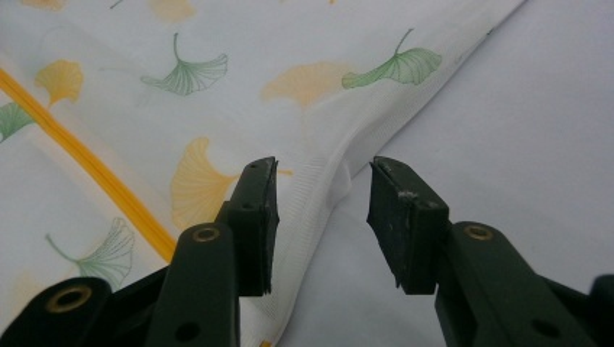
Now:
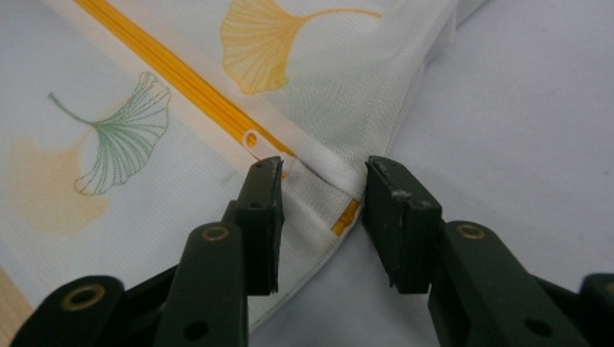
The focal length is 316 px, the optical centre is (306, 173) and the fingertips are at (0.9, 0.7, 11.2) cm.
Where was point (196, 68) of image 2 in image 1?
[155, 214]
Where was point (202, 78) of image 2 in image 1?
[159, 223]
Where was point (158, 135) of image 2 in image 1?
[124, 274]
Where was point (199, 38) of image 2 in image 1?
[159, 186]
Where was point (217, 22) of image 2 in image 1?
[169, 179]
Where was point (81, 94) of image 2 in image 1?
[69, 235]
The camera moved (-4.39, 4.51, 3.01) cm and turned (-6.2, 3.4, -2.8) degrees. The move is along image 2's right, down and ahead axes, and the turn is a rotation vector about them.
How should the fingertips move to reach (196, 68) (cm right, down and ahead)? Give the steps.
Same point in image 1: (155, 214)
Lens distortion: small
Without the rotation = (155, 214) rotated by (6.2, -3.4, 2.8) degrees = (131, 172)
Disparity in y = 172 - 68 = 104 px
Pixels from centre = 172 - 173 = -1 px
Depth = (focal length * move down - pixels from centre * move ahead) / disparity = (316 * 4.51 - (-1) * 3.01) / 104 = (1425.16 - (-3.01)) / 104 = 1428.17 / 104 = 13.7 cm
Right of the camera = (x - centre x) * depth / focal length = (196 - 306) * 13.7 / 316 = -4.8 cm
Down from the camera = (y - centre y) * depth / focal length = (68 - 173) * 13.7 / 316 = -4.6 cm
Offset = (right, down, depth) - fingertips = (-4.8, -4.6, 13.7) - (0.9, 0.7, 11.2) = (-5.7, -5.3, 2.5) cm
Would closing now pinch that exact spot? no
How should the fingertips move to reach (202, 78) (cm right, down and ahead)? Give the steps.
Same point in image 1: (159, 223)
Lens distortion: small
Without the rotation = (159, 223) rotated by (6.2, -3.4, 2.8) degrees = (136, 182)
Disparity in y = 182 - 78 = 104 px
Pixels from centre = 182 - 173 = 9 px
Depth = (focal length * move down - pixels from centre * move ahead) / disparity = (316 * 4.51 - 9 * 3.01) / 104 = (1425.16 - 27.09) / 104 = 1398.07 / 104 = 13.4 cm
Right of the camera = (x - centre x) * depth / focal length = (202 - 306) * 13.4 / 316 = -4.4 cm
Down from the camera = (y - centre y) * depth / focal length = (78 - 173) * 13.4 / 316 = -4.0 cm
Offset = (right, down, depth) - fingertips = (-4.4, -4.0, 13.4) - (0.9, 0.7, 11.2) = (-5.3, -4.7, 2.2) cm
Would closing now pinch that exact spot? no
